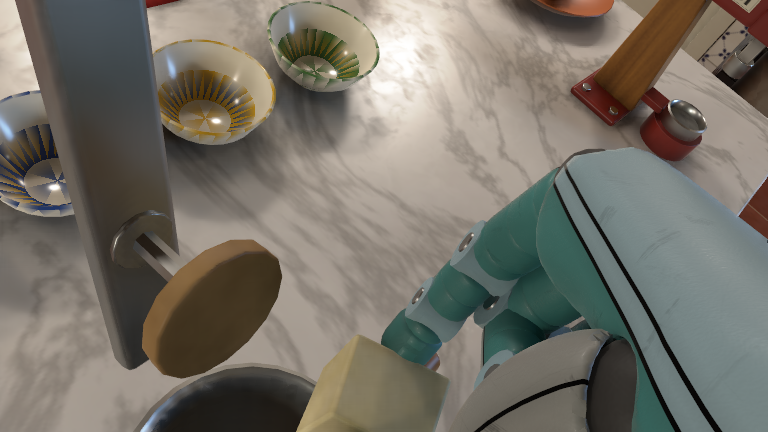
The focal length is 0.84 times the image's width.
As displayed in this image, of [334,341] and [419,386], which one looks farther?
[334,341]

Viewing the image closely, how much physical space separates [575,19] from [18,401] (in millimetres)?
872

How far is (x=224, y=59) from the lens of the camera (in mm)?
650

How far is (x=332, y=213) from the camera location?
63.1 centimetres

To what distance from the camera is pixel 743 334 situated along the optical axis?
0.079 meters

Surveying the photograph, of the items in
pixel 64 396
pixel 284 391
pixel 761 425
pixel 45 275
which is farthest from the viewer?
pixel 45 275

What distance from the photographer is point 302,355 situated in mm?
538

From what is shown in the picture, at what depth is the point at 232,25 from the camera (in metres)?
0.738

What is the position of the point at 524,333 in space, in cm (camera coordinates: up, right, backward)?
(-3.0, 3.5, -16.4)

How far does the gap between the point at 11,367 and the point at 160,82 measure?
28.8 centimetres

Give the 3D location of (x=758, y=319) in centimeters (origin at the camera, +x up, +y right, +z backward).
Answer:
(-1.3, 4.6, -8.0)

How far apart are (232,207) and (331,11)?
27.3cm

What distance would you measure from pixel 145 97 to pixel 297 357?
1.359 ft

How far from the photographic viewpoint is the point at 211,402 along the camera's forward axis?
23.6cm

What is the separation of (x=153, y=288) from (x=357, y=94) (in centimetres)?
57.5

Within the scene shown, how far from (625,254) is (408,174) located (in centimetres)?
59.1

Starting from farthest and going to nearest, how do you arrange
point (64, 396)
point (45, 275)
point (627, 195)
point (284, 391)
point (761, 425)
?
point (45, 275) > point (64, 396) > point (284, 391) > point (627, 195) > point (761, 425)

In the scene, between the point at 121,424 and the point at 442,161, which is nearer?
the point at 121,424

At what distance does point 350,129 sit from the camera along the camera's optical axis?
703 mm

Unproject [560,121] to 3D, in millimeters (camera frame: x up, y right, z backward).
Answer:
(121, 225, -829)

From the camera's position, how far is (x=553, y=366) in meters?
0.098

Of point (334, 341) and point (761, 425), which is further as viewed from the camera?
point (334, 341)

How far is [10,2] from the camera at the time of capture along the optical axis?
0.654 metres
